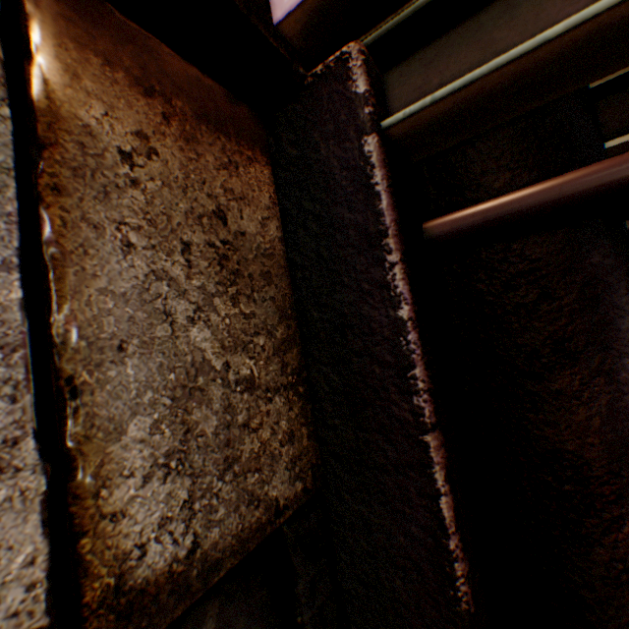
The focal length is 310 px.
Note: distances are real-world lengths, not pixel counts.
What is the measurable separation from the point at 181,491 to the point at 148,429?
119 mm

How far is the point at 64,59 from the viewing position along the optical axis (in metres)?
0.49

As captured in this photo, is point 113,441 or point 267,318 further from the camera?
point 267,318

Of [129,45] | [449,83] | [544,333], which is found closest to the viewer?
[129,45]

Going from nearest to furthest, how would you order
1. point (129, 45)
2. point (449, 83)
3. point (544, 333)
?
point (129, 45)
point (449, 83)
point (544, 333)

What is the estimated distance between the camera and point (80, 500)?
1.33ft

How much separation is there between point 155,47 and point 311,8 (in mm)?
349

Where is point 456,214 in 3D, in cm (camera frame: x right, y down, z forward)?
(40, -28, 89)

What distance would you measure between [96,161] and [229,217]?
0.89 feet

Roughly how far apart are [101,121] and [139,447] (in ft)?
1.74

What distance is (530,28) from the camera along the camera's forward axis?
0.68m

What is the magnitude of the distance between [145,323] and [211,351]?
0.45 feet

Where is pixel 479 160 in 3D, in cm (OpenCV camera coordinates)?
(47, -44, 90)

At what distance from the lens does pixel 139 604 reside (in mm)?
438

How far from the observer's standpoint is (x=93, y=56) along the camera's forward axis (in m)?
0.53

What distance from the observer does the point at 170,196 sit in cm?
60

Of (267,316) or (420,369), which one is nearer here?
(420,369)

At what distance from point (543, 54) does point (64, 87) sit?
86 centimetres

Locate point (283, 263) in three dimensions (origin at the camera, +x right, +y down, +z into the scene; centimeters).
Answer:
(-8, -14, 86)

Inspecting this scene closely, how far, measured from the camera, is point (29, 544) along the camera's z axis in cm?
36

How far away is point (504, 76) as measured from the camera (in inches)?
25.9

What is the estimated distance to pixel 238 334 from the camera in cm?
68

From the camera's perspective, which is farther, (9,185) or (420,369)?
(420,369)
